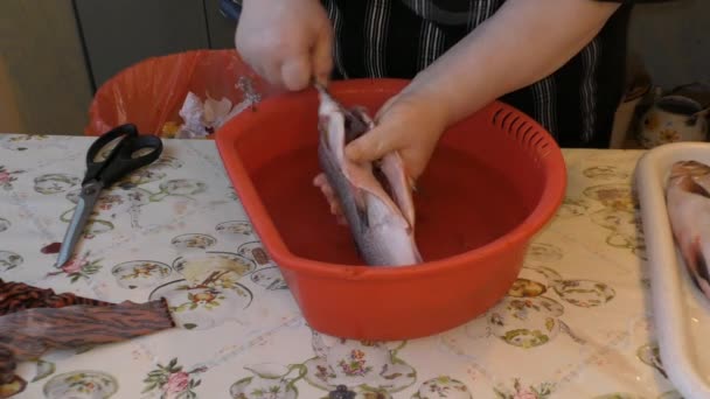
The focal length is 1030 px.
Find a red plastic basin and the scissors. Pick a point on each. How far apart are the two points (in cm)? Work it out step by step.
Red plastic basin: at (451, 216), depth ~ 114.0 cm
Scissors: at (108, 175), depth ~ 118.1 cm
Gap in the image plane ~ 39.3 cm
Depth gap = 118.1 - 114.0 = 4.1 cm
Distance = sqrt(gap in the image plane**2 + depth gap**2) = sqrt(39.3**2 + 4.1**2) = 39.5 cm
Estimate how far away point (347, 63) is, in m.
1.305
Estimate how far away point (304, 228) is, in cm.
112.8
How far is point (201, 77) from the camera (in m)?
1.767
